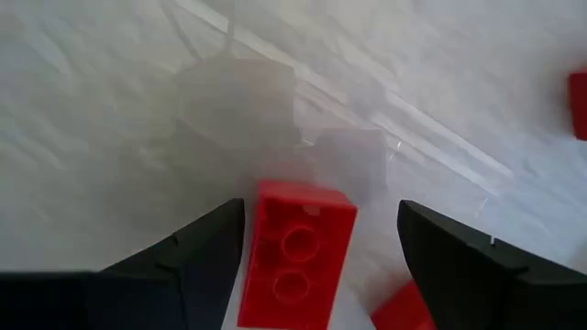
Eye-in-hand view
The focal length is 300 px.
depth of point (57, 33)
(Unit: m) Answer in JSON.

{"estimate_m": 0.096}

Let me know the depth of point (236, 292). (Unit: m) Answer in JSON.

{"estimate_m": 0.125}

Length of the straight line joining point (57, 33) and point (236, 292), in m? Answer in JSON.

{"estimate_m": 0.114}

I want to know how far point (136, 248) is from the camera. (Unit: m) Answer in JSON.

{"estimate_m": 0.114}

